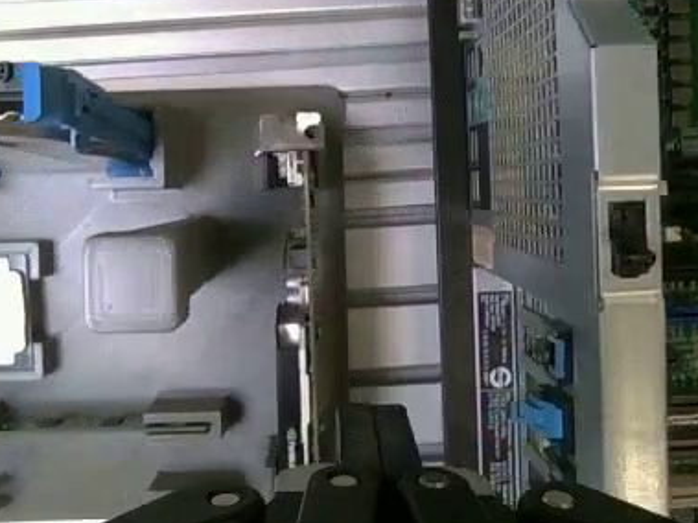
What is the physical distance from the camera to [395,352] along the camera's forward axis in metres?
0.362

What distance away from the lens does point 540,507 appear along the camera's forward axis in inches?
4.10

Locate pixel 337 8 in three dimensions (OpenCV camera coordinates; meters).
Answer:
(-0.005, -0.124, 0.346)

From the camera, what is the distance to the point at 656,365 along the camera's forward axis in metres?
0.192

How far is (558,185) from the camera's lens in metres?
0.218

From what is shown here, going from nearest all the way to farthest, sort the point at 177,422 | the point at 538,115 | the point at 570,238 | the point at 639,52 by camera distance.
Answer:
the point at 639,52 → the point at 570,238 → the point at 538,115 → the point at 177,422

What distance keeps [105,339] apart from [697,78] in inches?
12.00

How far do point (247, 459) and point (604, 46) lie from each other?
257mm

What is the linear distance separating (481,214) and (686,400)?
0.436 ft

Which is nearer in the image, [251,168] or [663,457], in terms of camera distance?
[663,457]

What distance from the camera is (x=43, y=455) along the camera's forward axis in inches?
13.82

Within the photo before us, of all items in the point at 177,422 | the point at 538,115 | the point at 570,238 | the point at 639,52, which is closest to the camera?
the point at 639,52

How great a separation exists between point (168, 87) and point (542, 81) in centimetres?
19.4

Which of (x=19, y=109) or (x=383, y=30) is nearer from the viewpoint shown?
(x=19, y=109)

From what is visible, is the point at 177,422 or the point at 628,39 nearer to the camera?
the point at 628,39

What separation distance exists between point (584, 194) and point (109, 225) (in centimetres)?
23.2

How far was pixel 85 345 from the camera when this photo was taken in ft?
1.144

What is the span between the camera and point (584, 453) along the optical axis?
0.680 feet

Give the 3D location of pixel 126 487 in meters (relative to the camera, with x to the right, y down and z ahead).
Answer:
(-0.108, 0.109, 0.354)

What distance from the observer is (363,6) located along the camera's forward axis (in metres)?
0.346

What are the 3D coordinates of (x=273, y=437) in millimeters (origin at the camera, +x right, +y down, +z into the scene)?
(-37, 85, 357)

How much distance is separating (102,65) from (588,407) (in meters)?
0.271

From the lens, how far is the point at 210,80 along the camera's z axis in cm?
34.7
